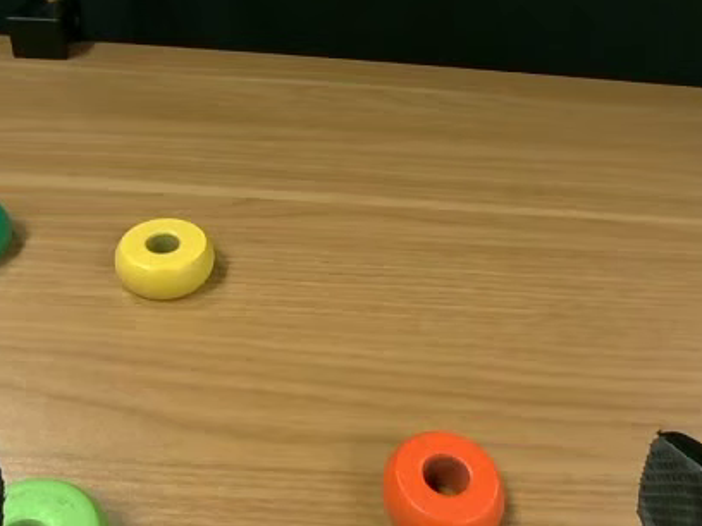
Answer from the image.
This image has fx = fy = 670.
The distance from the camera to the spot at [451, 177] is 44.7cm.
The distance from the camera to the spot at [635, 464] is 28.2cm.
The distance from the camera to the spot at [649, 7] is 64.5cm.
